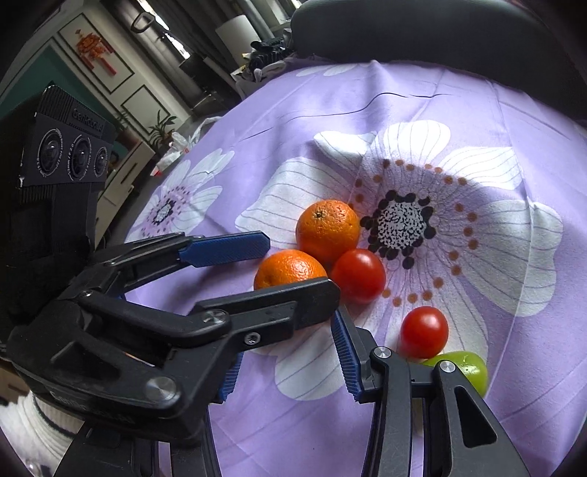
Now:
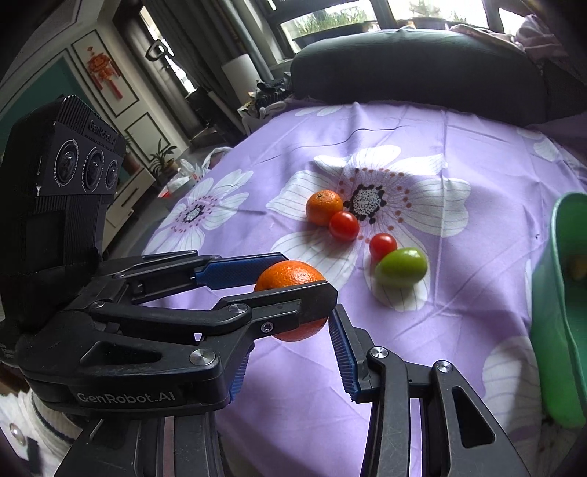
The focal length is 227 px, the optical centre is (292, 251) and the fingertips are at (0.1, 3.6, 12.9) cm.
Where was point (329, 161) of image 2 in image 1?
[338, 144]
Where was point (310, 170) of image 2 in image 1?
[308, 156]
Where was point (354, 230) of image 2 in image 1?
[376, 288]
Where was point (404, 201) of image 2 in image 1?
[465, 234]
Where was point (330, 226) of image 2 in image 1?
[335, 273]
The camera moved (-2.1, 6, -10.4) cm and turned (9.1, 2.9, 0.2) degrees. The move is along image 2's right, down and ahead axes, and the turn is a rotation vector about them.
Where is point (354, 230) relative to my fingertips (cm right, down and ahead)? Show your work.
Same point in image 1: (376, 288)
Lens distortion: small
With the camera's turn undone = (376, 288) rotated by (-9.1, -2.9, -0.2) degrees = (366, 325)
Shift in y = 325 - 230 = 95 px
Pixels from centre = 325 - 251 = 74 px
Depth = (focal length * move down - pixels from centre * move ahead) / shift = (227 * 6 - 74 * (-10.4)) / 95 = (1362 - (-769.6)) / 95 = 2131.6 / 95 = 22.4 cm
Right of the camera: about 6.3 cm
Down from the camera: about -2.1 cm
Offset = (right, down, depth) - fingertips = (6.3, -2.1, 22.4) - (0.1, 3.6, 12.9) = (6.2, -5.7, 9.5) cm
Would closing now pinch that exact spot? no
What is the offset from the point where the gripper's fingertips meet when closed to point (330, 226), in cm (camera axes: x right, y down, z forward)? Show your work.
Same point in image 1: (335, 273)
Lens distortion: small
With the camera's turn undone = (335, 273) rotated by (-9.1, -2.9, -0.2) degrees = (324, 310)
Shift in y = 310 - 226 = 84 px
Pixels from centre = 310 - 251 = 59 px
Depth = (focal length * move down - pixels from centre * move ahead) / shift = (227 * 6 - 59 * (-10.4)) / 84 = (1362 - (-613.6)) / 84 = 1975.6 / 84 = 23.5 cm
Right of the camera = (x - centre x) * depth / focal length = (330 - 292) * 23.5 / 227 = 3.9 cm
Down from the camera = (y - centre y) * depth / focal length = (226 - 251) * 23.5 / 227 = -2.6 cm
Offset = (right, down, depth) - fingertips = (3.9, -2.6, 23.5) - (0.1, 3.6, 12.9) = (3.8, -6.2, 10.6) cm
Would closing now pinch that exact spot? no
